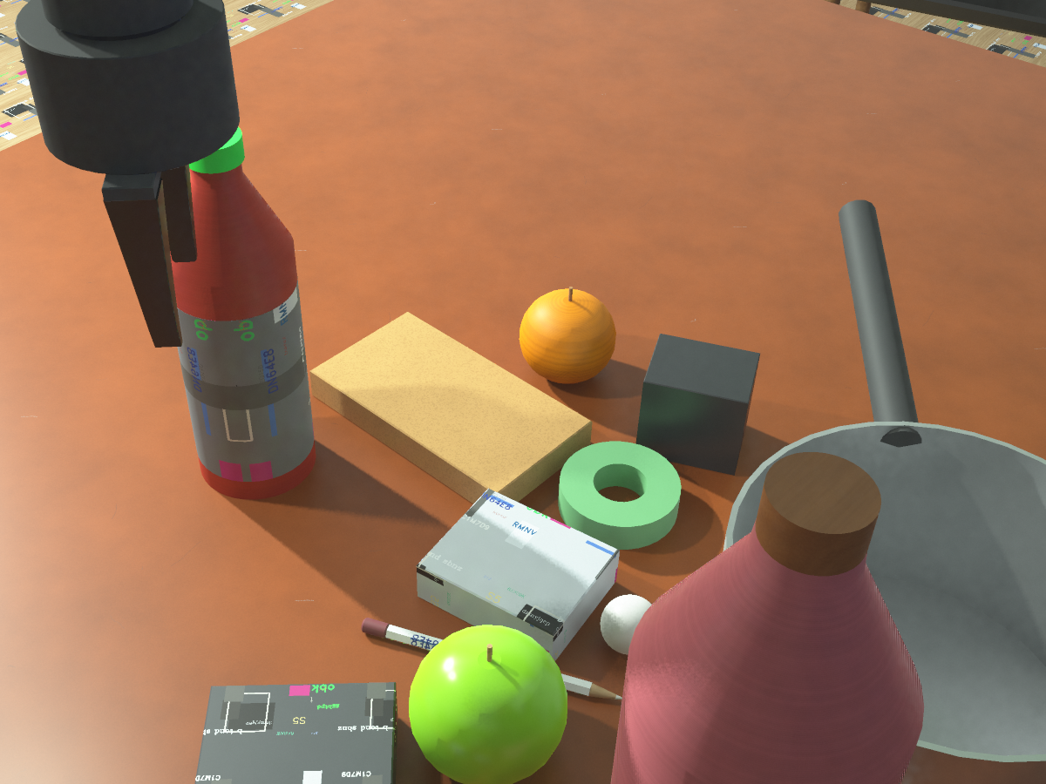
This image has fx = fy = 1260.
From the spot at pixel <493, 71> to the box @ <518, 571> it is 63.8 centimeters.
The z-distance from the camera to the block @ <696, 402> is 75.0 centimeters.
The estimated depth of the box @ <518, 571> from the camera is 67.8 centimeters.
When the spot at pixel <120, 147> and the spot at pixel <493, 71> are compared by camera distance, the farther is the spot at pixel <493, 71>.
